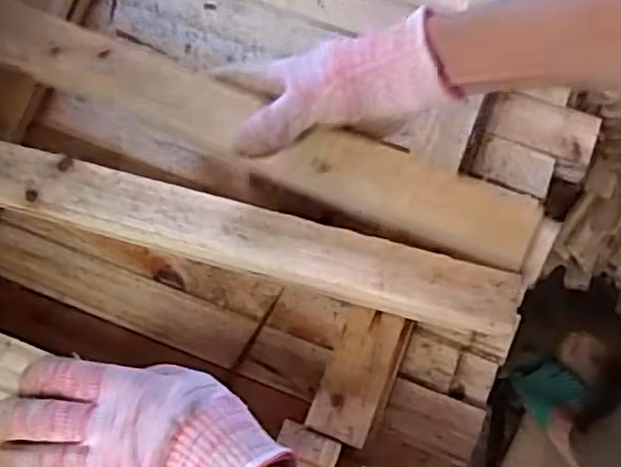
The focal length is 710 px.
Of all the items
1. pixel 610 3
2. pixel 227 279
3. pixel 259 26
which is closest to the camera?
pixel 610 3

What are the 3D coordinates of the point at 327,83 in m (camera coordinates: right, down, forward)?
(0.010, -0.094, 0.468)

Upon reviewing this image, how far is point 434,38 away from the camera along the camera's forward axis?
0.450 meters

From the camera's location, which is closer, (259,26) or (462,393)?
(462,393)

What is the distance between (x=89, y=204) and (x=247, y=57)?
19.4 centimetres

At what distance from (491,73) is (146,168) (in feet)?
0.862

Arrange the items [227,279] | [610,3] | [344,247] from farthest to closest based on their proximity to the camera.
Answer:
[227,279] → [344,247] → [610,3]

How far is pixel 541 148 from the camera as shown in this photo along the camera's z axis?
1.917ft

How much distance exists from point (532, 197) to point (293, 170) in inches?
7.54

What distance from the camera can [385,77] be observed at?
462 millimetres

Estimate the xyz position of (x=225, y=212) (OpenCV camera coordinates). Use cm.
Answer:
(-5.8, -1.4, 48.6)

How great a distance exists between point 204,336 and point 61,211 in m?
0.136

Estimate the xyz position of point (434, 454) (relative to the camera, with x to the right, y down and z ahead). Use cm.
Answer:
(9.0, 16.0, 51.3)

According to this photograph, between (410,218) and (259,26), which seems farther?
(259,26)

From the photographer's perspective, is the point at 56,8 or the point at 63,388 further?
the point at 56,8

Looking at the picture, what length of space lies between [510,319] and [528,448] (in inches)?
31.85

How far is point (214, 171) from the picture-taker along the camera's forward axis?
552 mm

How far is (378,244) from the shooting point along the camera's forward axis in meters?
0.485

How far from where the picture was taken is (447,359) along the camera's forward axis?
526mm

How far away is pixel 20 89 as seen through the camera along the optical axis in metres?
0.561

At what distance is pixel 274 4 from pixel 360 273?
0.257 meters

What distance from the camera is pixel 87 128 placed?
560 millimetres

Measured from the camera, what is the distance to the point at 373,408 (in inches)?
18.88
